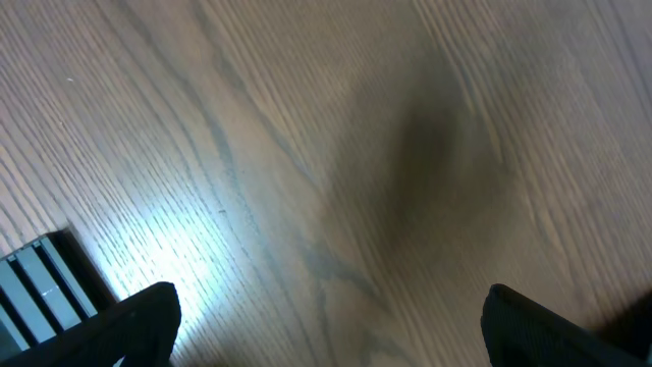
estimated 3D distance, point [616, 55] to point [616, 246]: 21.7 centimetres
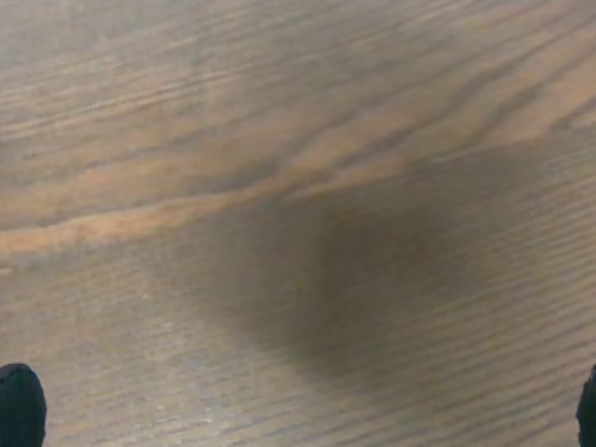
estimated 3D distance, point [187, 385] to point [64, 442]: 5.6 centimetres
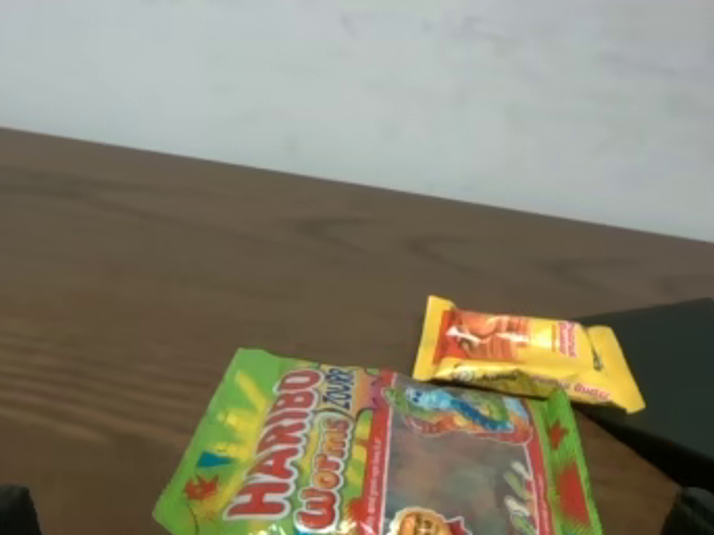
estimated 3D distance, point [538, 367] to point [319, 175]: 31.2 centimetres
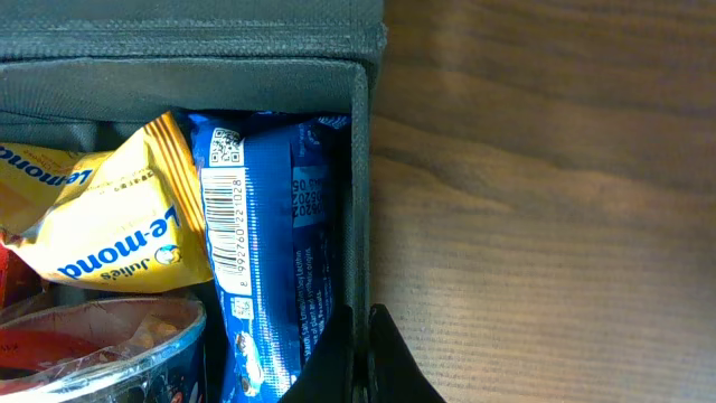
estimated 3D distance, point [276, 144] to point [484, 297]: 10.6 centimetres
